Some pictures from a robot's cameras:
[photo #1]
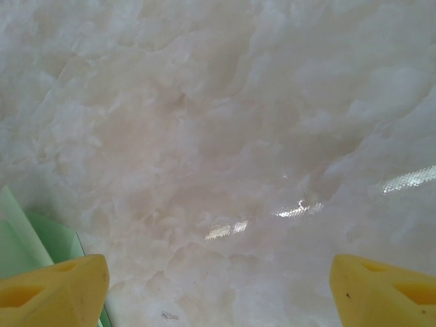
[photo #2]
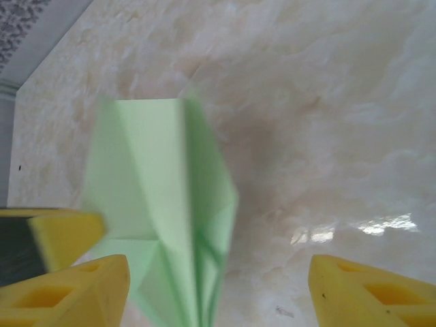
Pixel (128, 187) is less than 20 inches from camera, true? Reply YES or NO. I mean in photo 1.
YES
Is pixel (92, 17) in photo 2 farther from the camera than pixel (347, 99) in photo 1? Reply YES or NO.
YES
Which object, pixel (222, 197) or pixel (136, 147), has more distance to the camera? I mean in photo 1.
Pixel (136, 147)
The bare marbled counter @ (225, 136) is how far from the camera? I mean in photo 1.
7.1 inches
